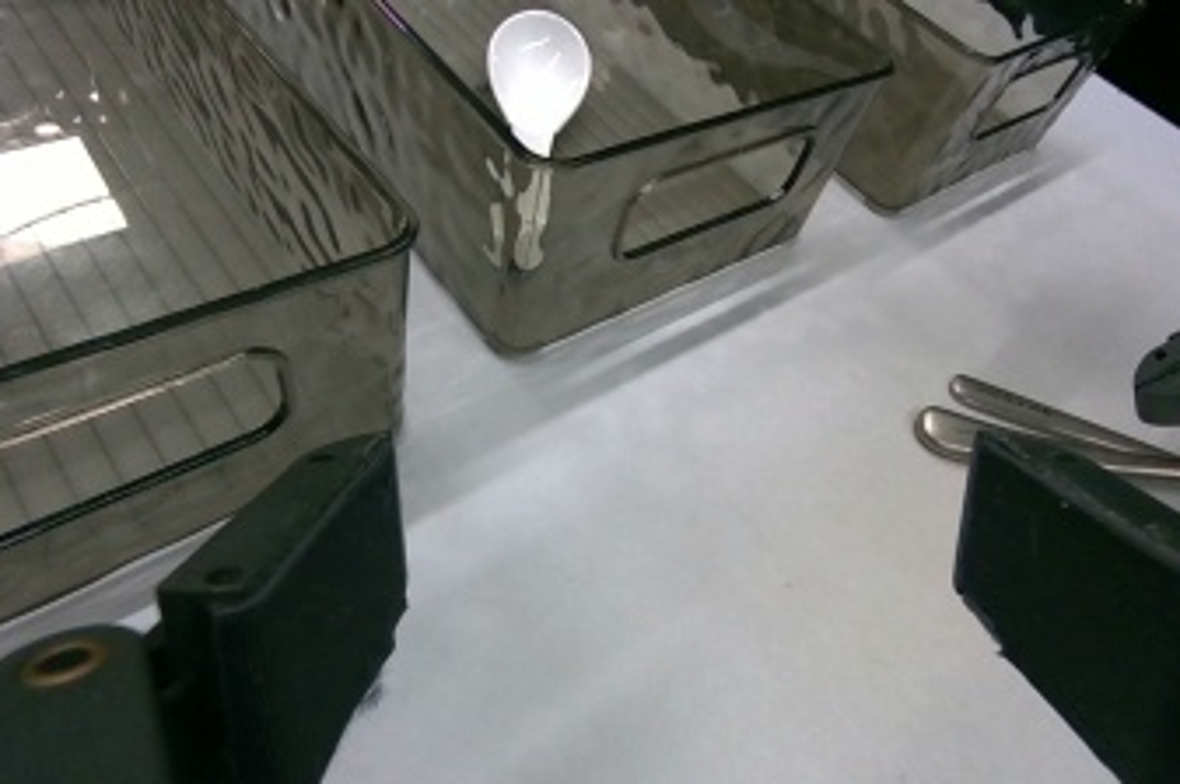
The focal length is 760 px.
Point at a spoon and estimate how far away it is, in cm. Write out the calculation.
Pixel: (537, 47)
Edge pixels: (491, 50), (578, 103)
Size in pixels = sqrt((578 - 491)^2 + (103 - 50)^2) = 102 px
True size: about 4.1 cm
Depth = focal length * true size / size in pixels = 760 * 4.1 / 102 = 30.5 cm
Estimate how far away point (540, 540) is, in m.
0.210
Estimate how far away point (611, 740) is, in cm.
18.4
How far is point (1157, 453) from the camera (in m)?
0.281
